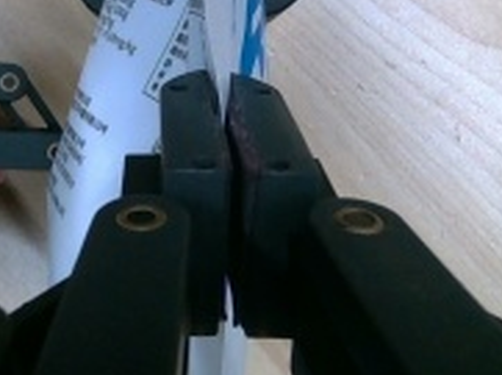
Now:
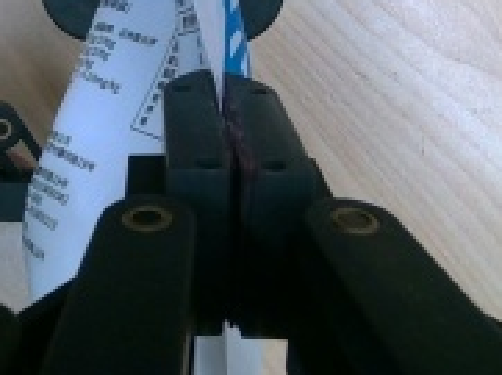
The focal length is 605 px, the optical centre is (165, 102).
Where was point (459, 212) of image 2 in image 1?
[501, 200]
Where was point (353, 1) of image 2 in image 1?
out of view
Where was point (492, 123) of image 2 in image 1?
out of view
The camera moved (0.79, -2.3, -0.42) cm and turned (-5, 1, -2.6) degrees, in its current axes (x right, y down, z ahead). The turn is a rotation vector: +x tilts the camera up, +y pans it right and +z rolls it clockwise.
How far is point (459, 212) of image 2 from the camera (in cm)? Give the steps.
Same point in image 1: (501, 200)
Lens distortion: small
With the camera's turn undone = (501, 200) rotated by (5, -1, 2.6) degrees = (480, 160)
Shift in y = 160 - 212 = -52 px
Pixels from centre = 160 - 102 = 58 px
Depth = (focal length * move down - pixels from centre * move ahead) / shift = (605 * (-2.3) - 58 * (-0.42)) / (-52) = (-1391.5 - (-24.36)) / (-52) = -1367.14 / (-52) = 26.3 cm
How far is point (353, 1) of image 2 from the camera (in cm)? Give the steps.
Same point in image 1: out of view, so can't triangulate
Estimated depth ≈ 26.1 cm
